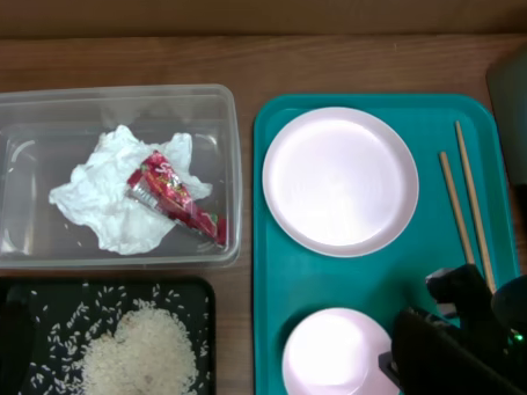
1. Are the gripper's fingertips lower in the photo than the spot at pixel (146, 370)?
No
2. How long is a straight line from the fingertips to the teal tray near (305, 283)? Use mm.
About 379 millimeters
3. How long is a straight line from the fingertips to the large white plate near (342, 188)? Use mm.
About 409 millimeters
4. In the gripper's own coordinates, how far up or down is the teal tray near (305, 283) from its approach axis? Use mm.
228 millimeters down
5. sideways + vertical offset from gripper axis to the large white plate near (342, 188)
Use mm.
158 millimeters to the right, 136 millimeters down
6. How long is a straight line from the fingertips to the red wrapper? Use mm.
About 339 millimeters
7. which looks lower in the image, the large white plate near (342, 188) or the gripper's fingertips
The gripper's fingertips
